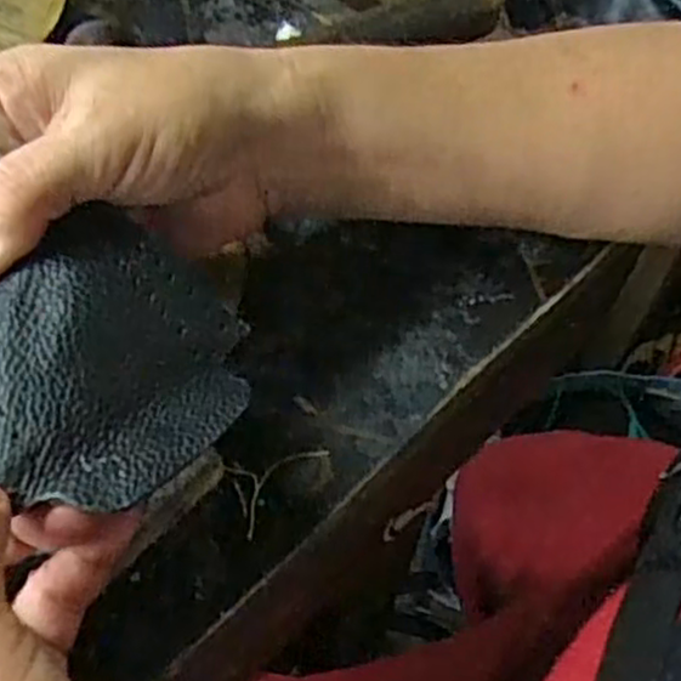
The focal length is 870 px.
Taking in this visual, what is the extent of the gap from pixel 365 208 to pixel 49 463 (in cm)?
14.3

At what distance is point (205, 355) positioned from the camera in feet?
0.827

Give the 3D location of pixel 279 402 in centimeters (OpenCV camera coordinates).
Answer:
(-2.1, 2.1, 29.7)

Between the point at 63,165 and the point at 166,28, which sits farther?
the point at 166,28

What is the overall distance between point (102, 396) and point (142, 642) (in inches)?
2.96

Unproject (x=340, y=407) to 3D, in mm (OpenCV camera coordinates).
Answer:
(0, 23, 297)

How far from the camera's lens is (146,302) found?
25.0cm

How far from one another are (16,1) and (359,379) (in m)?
0.242

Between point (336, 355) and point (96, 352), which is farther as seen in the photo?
point (336, 355)

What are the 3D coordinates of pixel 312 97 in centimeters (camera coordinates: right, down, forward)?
(-0.9, -7.5, 27.1)

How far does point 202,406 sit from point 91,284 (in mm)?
46

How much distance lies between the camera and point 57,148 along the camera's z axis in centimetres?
23.4

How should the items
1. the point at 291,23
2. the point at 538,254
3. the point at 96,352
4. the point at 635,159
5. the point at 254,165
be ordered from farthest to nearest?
the point at 291,23, the point at 538,254, the point at 635,159, the point at 254,165, the point at 96,352

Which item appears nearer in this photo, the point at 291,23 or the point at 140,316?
the point at 140,316

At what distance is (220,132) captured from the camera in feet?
0.835

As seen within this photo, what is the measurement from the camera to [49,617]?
0.729 feet

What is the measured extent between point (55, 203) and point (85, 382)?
51mm

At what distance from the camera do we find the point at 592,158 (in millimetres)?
300

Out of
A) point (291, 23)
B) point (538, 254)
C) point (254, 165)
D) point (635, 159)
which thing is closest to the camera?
point (254, 165)

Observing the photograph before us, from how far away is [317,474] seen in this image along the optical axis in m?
0.282

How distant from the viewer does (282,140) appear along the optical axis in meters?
0.269

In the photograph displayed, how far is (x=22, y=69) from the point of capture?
251mm

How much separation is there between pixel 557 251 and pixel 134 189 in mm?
169
